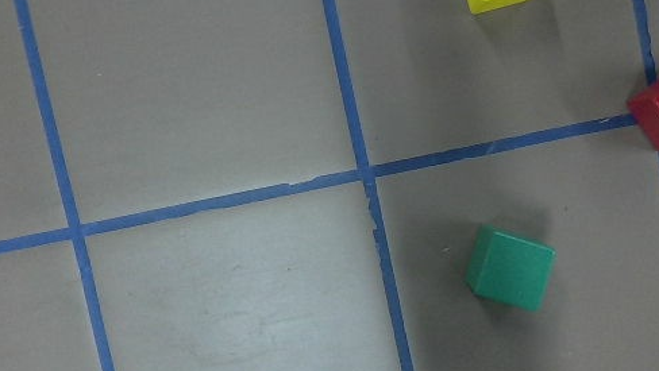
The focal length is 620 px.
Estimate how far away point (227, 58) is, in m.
0.49
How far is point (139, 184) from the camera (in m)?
0.50
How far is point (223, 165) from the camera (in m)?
0.50
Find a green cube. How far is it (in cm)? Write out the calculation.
Position in the image: (512, 266)
Edges: (472, 258), (547, 279)
Span in pixels = sqrt((547 - 472)^2 + (279 - 258)^2) = 78 px
Actual span ≈ 5.7 cm
Depth = focal length * actual span / span in pixels = 620 * 5.7 / 78 = 45.3 cm
